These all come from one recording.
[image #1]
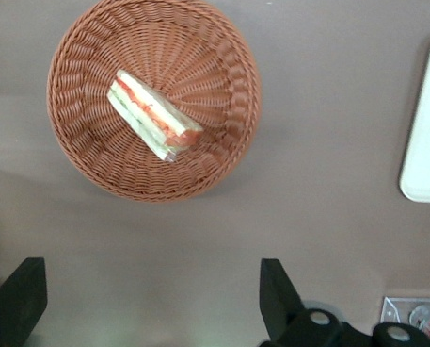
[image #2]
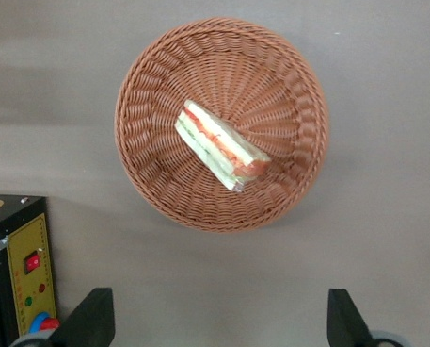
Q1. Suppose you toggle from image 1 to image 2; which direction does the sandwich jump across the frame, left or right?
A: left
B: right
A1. B

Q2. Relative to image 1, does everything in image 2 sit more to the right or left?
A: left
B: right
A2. B

